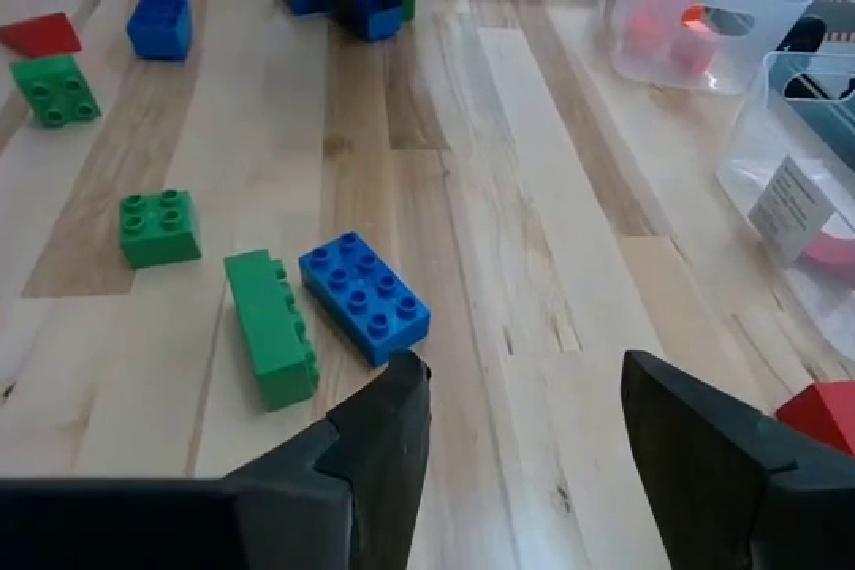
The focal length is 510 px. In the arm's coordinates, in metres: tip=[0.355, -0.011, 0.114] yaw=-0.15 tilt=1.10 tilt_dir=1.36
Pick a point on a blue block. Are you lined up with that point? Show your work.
Blue block: at (380, 314)
Going straight down, the gripper lands at: (466, 544)
Gap right in the image ≈ -0.042 m
Gap up in the image ≈ 0.088 m
Image right, in the arm's axes = (cos(yaw), sin(yaw)) = (cos(-0.15), sin(-0.15)) = (0.989, -0.149)
Image up, in the arm's axes = (-sin(yaw), cos(yaw)) = (0.149, 0.989)
Move = gap right × image right + gap up × image up = -0.042 × (0.989, -0.149) + 0.088 × (0.149, 0.989) = (-0.028, 0.093) m
New position = tip + move = (0.355, -0.011) + (-0.028, 0.093) = (0.327, 0.082) m
Distance to move = √((-0.028)² + 0.093²) = 0.097 m
Lined up (within 0.02 m)? 0.097 ≥ 0.02, so no
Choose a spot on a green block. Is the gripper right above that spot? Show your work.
Green block: at (282, 357)
Going straight down, the gripper lands at: (466, 544)
Gap right in the image ≈ -0.076 m
Gap up in the image ≈ 0.057 m
Image right, in the arm's axes = (cos(yaw), sin(yaw)) = (cos(-0.15), sin(-0.15)) = (0.989, -0.149)
Image up, in the arm's axes = (-sin(yaw), cos(yaw)) = (0.149, 0.989)
Move = gap right × image right + gap up × image up = -0.076 × (0.989, -0.149) + 0.057 × (0.149, 0.989) = (-0.067, 0.068) m
New position = tip + move = (0.355, -0.011) + (-0.067, 0.068) = (0.288, 0.057) m
Distance to move = √((-0.067)² + 0.068²) = 0.095 m
Lined up (within 0.02 m)? 0.095 ≥ 0.02, so no
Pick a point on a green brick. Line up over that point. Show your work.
Green brick: at (159, 224)
Going straight down, the gripper lands at: (466, 544)
Gap right in the image ≈ -0.157 m
Gap up in the image ≈ 0.133 m
Image right, in the arm's axes = (cos(yaw), sin(yaw)) = (cos(-0.15), sin(-0.15)) = (0.989, -0.149)
Image up, in the arm's axes = (-sin(yaw), cos(yaw)) = (0.149, 0.989)
Move = gap right × image right + gap up × image up = -0.157 × (0.989, -0.149) + 0.133 × (0.149, 0.989) = (-0.135, 0.155) m
New position = tip + move = (0.355, -0.011) + (-0.135, 0.155) = (0.220, 0.144) m
Distance to move = √((-0.135)² + 0.155²) = 0.206 m
Already lined up (within 0.02 m)? 0.206 ≥ 0.02, so no
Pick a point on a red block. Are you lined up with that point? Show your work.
Red block: at (835, 412)
Going straight down, the gripper lands at: (466, 544)
Gap right in the image ≈ 0.159 m
Gap up in the image ≈ 0.050 m
Image right, in the arm's axes = (cos(yaw), sin(yaw)) = (cos(-0.15), sin(-0.15)) = (0.989, -0.149)
Image up, in the arm's axes = (-sin(yaw), cos(yaw)) = (0.149, 0.989)
Move = gap right × image right + gap up × image up = 0.159 × (0.989, -0.149) + 0.050 × (0.149, 0.989) = (0.165, 0.026) m
New position = tip + move = (0.355, -0.011) + (0.165, 0.026) = (0.520, 0.015) m
Distance to move = √(0.165² + 0.026²) = 0.167 m
Lined up (within 0.02 m)? 0.167 ≥ 0.02, so no
